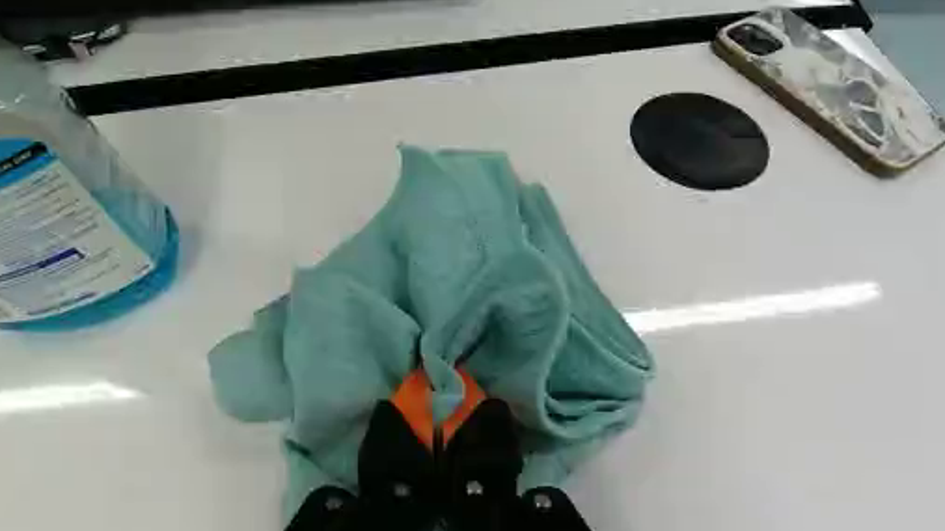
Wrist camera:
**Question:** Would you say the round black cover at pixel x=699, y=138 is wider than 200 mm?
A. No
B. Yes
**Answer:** A

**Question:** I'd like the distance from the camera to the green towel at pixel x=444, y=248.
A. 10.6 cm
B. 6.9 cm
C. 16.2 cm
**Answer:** C

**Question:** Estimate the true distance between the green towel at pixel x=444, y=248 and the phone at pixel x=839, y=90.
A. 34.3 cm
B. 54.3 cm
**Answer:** A

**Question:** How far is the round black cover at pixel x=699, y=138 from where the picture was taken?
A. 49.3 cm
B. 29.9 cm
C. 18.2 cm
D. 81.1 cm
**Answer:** B

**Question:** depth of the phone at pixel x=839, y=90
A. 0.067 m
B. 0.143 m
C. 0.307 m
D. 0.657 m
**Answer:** C

